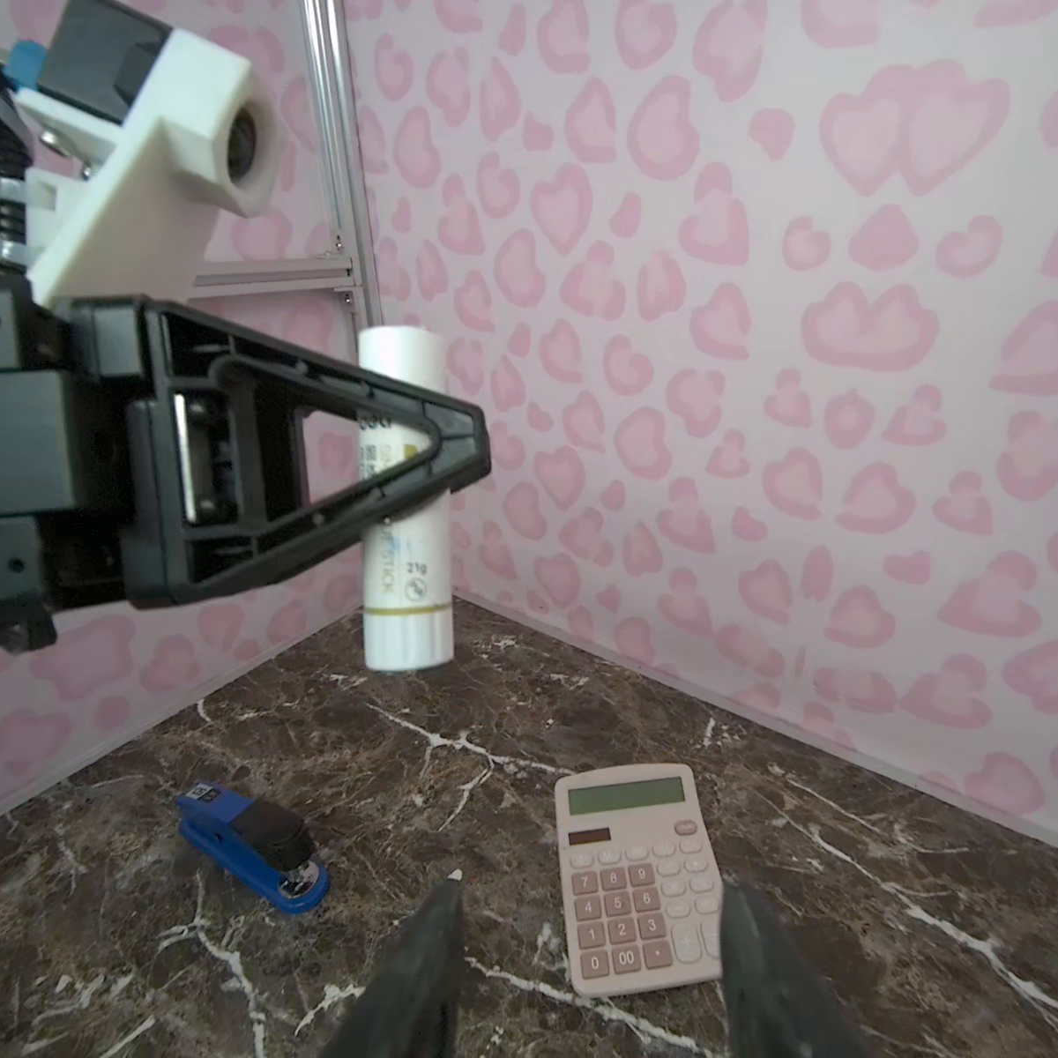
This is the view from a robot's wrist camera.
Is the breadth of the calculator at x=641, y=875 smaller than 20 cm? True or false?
true
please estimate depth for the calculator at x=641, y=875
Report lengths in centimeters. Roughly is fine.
44 cm
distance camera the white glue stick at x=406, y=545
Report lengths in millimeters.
163 mm
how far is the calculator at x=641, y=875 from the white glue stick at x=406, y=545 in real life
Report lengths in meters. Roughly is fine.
0.38 m
